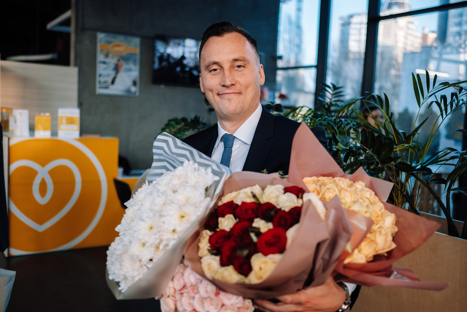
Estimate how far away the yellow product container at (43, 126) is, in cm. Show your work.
Endpoints: (42, 112), (42, 137)
True size ≈ 24.6 cm
Apparent size = 137 - 112 = 25 px
Focal length ≈ 450 px
Distance from the camera = focal length × true size / apparent size = 450 × 24.6 / 25 = 442.8 cm
